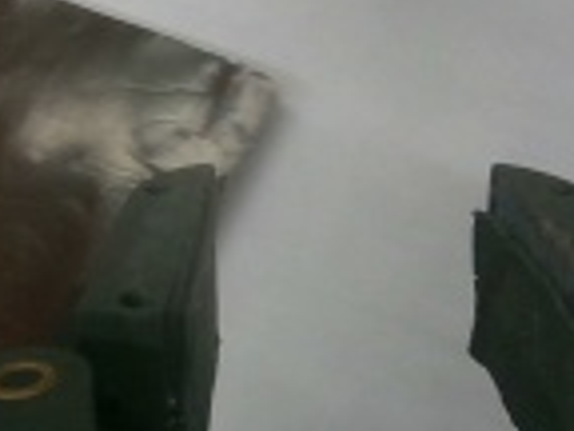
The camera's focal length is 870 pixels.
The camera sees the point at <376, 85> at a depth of 15.7 centimeters.
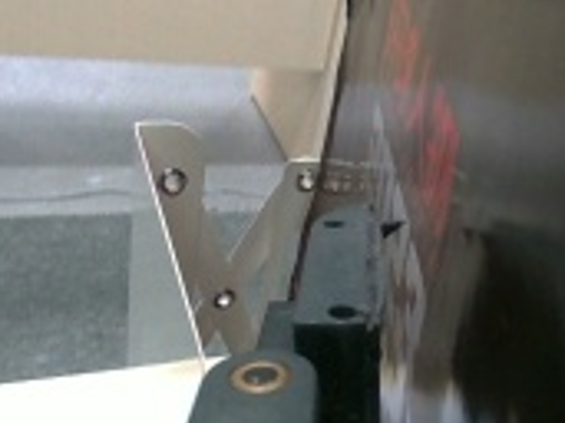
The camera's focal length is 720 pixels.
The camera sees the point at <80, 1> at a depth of 138.4 centimeters.
